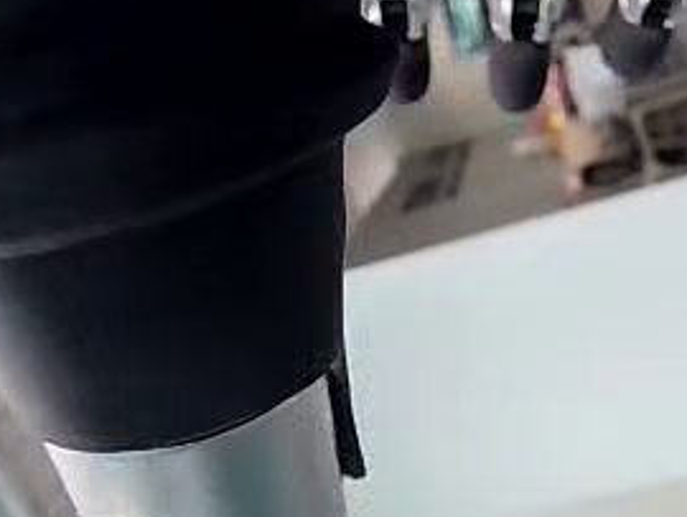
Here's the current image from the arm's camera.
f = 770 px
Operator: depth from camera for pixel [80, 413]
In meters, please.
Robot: 0.063m
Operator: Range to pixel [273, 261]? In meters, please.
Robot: 0.061m
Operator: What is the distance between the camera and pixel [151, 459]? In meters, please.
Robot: 0.065m
